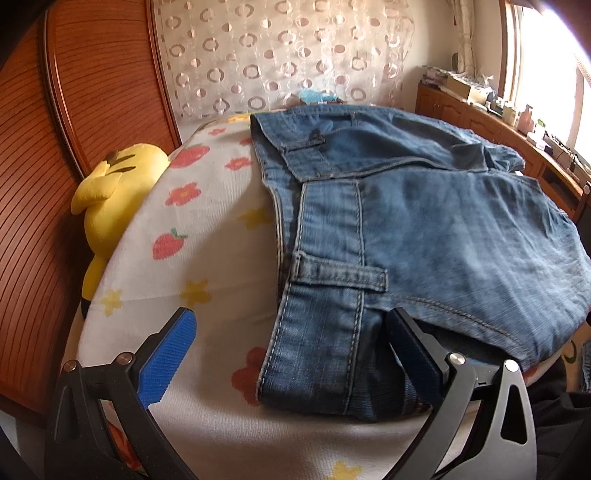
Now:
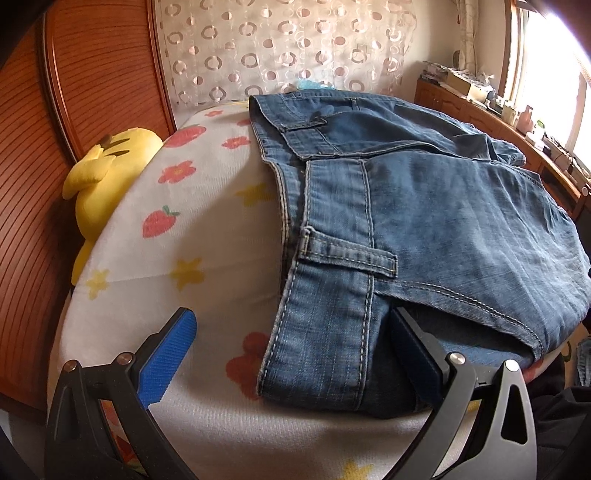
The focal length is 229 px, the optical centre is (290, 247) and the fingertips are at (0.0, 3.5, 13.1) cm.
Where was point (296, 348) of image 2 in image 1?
[290, 359]
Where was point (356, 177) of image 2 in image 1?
[349, 197]
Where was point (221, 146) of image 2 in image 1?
[224, 167]
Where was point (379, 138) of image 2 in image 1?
[376, 154]
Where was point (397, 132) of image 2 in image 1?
[394, 147]
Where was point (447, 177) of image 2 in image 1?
[440, 192]
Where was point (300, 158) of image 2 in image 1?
[298, 180]
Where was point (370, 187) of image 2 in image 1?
[362, 207]
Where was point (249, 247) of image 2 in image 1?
[251, 269]
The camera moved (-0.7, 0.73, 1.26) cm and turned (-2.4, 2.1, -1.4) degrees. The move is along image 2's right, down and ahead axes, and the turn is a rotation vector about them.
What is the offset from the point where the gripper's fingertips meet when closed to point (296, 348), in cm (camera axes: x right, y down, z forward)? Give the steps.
In image 1: (290, 359)
Lens distortion: small
With the camera's turn undone = (290, 359) rotated by (2.4, -2.1, 1.4) degrees = (279, 347)
Disparity in x = 279 − 296 = -17 px
Pixels from centre = 279 − 290 = -11 px
Depth = (focal length × move right − pixels from centre × move ahead) ÷ disparity = (229 × (-0.7) − (-11) × 1.26) ÷ (-17) = (-160.3 − (-13.86)) ÷ (-17) = -146.44 ÷ (-17) = 8.6 cm
Right of the camera ≈ 0.3 cm
Down from the camera ≈ 4.1 cm
Offset = (right, down, depth) − fingertips = (0.3, 4.1, 8.6) − (0.0, 3.5, 13.1) = (0.3, 0.6, -4.5) cm
Between the fingers? maybe
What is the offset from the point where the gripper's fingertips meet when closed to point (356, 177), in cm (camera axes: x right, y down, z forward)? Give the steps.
In image 1: (349, 197)
Lens distortion: too large to triangulate
Estimated depth ≈ 14.1 cm
Right of the camera ≈ 4.4 cm
Down from the camera ≈ -4.7 cm
Offset = (right, down, depth) − fingertips = (4.4, -4.7, 14.1) − (0.0, 3.5, 13.1) = (4.4, -8.2, 1.0) cm
Between the fingers? no
